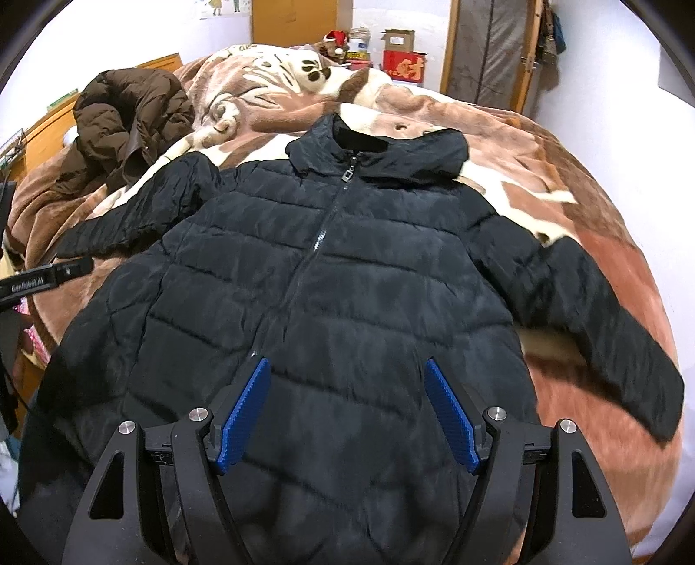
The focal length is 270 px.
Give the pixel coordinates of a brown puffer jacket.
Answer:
[126,117]

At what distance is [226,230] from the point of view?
1.055ft

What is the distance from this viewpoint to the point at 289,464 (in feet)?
0.515

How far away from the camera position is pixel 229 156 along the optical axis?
52.4cm

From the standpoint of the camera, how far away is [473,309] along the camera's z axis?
253mm

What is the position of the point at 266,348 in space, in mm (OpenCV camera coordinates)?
(-69, 49, 218)

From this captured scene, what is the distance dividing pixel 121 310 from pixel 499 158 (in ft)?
2.653

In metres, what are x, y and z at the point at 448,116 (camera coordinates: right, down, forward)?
(0.307, -0.527, 0.639)

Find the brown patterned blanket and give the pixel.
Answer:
(578, 209)

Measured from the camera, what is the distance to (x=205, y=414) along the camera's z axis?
7.1 centimetres

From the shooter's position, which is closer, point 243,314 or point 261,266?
point 243,314

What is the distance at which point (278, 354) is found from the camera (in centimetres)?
21.4

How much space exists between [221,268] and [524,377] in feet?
1.084

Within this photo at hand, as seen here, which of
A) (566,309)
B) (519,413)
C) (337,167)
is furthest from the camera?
(337,167)

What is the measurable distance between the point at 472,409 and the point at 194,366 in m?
0.217

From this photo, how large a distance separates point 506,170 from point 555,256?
0.373 meters

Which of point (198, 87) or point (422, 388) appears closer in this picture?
point (422, 388)

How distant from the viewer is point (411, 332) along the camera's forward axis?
0.232 metres

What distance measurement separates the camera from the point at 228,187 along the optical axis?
0.375 meters

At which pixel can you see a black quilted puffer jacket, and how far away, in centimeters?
(339,296), 26.2 centimeters
